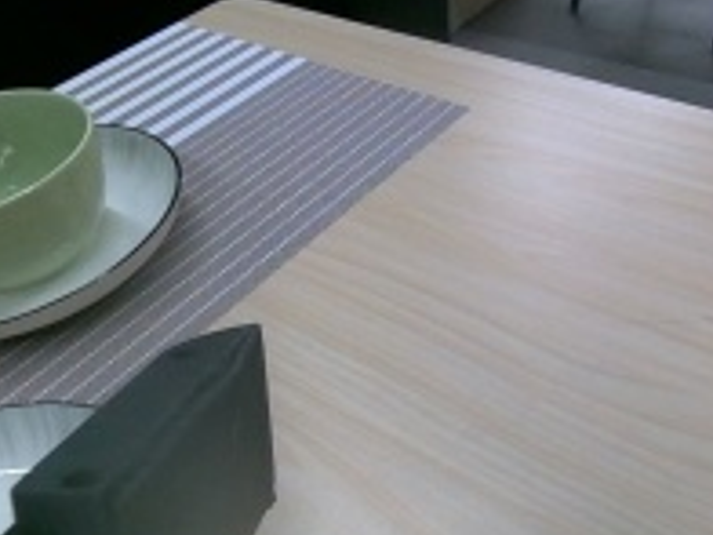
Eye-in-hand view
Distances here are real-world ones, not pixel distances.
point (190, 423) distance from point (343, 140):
459 mm
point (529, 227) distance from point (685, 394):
138 mm
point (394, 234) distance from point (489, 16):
1814 mm
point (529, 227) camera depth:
429 mm
